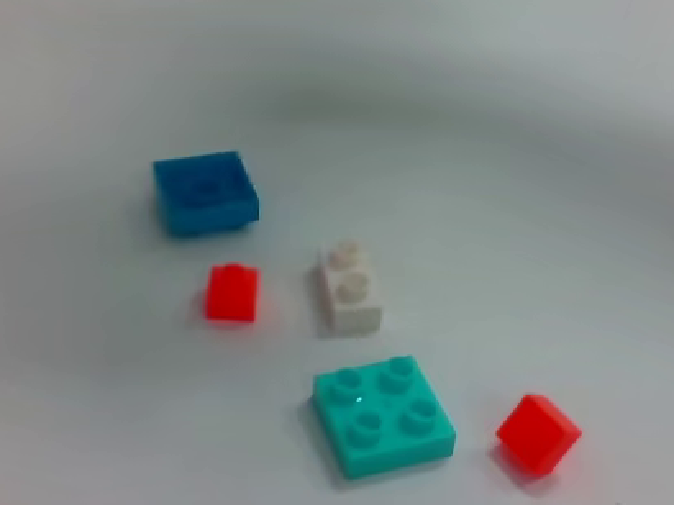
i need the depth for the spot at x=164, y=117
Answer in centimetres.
Depth: 40.2 cm.
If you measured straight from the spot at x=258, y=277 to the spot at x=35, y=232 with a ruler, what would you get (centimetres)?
Roughly 8.0 cm in a straight line.
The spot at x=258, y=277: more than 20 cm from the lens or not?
Yes.
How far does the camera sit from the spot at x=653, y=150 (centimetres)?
It's about 40.2 cm away.
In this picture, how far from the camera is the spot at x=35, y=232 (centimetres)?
Around 34.2 cm.
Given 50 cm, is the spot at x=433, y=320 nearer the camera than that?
Yes.
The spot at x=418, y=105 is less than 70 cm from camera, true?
Yes.
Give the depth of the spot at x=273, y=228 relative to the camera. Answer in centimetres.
35.2 cm.
